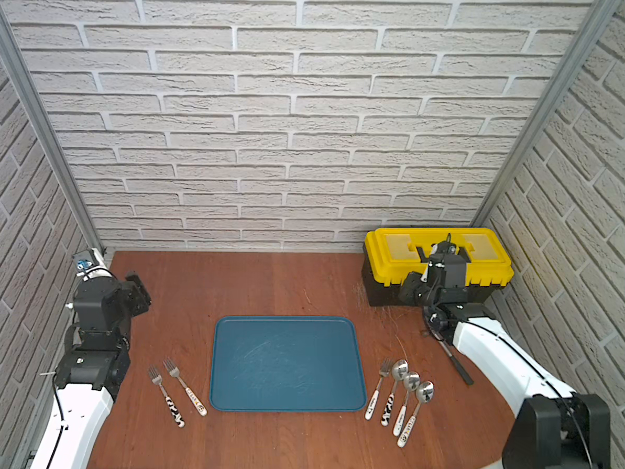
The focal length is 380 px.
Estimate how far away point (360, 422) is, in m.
0.888
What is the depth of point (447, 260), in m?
0.683
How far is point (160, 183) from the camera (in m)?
1.072
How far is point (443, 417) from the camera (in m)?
0.898
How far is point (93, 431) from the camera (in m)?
0.488
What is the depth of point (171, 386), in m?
0.938
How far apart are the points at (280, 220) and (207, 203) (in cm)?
22.6
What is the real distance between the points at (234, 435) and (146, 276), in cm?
55.8
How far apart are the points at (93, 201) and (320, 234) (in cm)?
69.9
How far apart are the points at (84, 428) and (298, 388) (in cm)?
56.9
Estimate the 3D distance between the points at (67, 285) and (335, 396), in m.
0.806
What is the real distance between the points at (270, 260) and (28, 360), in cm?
71.2
